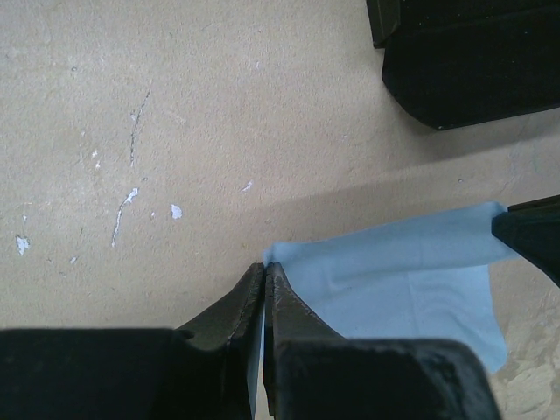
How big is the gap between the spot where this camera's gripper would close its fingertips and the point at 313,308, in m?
0.046

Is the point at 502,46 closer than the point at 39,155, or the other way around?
the point at 39,155

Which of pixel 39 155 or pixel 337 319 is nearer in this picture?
pixel 39 155

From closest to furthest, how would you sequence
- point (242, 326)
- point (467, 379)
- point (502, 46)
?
point (467, 379)
point (242, 326)
point (502, 46)

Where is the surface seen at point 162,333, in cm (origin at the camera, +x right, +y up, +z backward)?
(-1.2, -1.2, -3.3)

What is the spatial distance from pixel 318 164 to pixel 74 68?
12.2cm

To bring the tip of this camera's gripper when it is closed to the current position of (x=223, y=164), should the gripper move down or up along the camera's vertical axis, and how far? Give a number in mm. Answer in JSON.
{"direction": "up", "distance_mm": 49}

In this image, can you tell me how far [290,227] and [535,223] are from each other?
0.349 ft

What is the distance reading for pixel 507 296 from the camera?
20.1cm

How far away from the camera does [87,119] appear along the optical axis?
156 millimetres

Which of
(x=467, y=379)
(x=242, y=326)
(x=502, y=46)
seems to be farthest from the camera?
(x=502, y=46)

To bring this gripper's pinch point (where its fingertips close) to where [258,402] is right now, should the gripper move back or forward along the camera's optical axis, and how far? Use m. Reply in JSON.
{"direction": "back", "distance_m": 0.091}

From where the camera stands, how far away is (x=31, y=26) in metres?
0.148

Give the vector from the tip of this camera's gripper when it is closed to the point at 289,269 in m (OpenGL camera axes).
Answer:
(0.010, -0.002, -0.017)

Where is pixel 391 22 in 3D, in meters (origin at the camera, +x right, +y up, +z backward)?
(0.048, 0.085, -0.149)

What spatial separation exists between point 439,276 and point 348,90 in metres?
0.112

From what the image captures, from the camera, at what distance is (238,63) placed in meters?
0.163

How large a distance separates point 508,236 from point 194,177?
0.149 meters

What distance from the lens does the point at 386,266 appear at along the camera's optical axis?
0.588 feet

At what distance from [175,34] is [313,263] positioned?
12.7cm

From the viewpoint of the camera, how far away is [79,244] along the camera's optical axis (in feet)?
0.528

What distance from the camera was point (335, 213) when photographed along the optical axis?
0.179 metres

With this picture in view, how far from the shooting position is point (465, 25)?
167 mm

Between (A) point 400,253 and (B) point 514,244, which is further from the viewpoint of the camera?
(A) point 400,253

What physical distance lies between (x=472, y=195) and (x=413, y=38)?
0.298 ft

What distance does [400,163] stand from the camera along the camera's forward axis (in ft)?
0.596

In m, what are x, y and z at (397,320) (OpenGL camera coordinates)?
(0.064, -0.060, -0.190)
